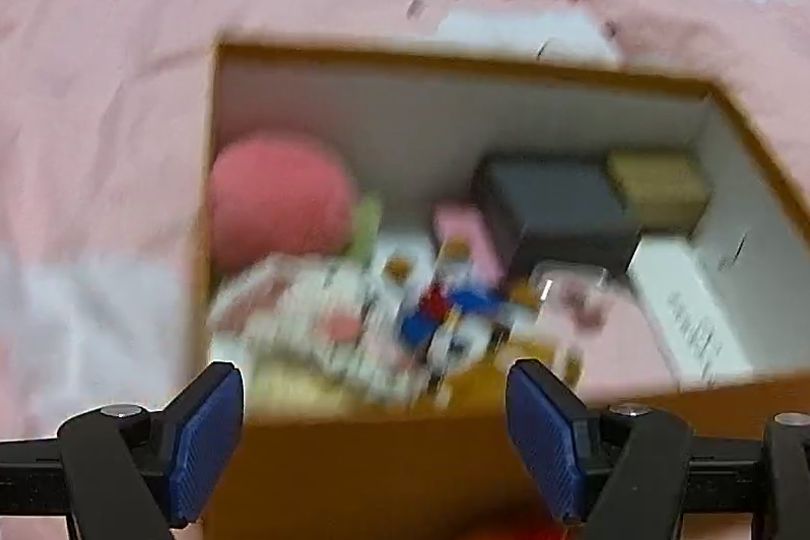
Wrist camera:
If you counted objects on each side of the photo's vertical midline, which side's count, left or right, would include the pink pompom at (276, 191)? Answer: Left
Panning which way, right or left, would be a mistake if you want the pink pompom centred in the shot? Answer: Right
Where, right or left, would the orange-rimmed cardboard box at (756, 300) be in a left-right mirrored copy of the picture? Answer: Left
